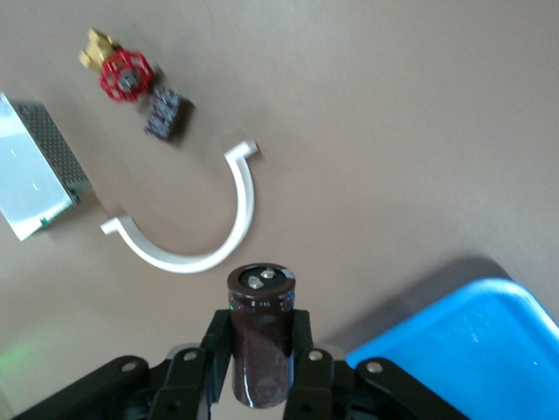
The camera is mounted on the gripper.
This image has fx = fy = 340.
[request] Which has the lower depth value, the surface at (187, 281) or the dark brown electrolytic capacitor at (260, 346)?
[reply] The dark brown electrolytic capacitor at (260, 346)
